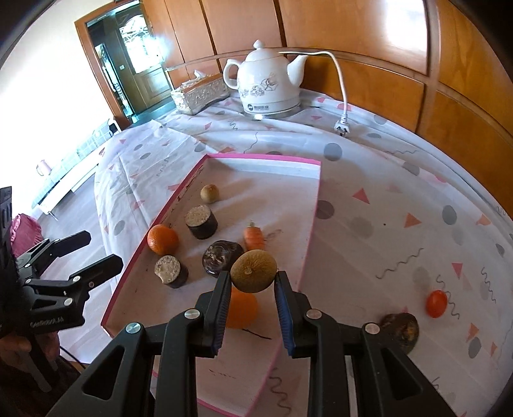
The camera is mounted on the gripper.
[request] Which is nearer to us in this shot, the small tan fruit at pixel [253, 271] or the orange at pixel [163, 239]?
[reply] the small tan fruit
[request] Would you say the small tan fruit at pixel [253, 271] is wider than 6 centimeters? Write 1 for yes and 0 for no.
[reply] 0
